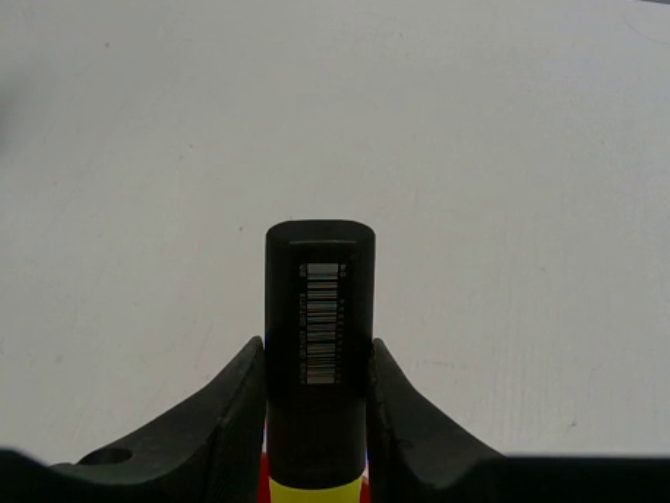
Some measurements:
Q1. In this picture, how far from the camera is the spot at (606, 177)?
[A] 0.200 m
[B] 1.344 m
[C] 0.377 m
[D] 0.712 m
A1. C

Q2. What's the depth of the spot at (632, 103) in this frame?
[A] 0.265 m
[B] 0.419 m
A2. B

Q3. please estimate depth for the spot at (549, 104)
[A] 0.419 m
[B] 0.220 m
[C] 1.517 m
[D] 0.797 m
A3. A

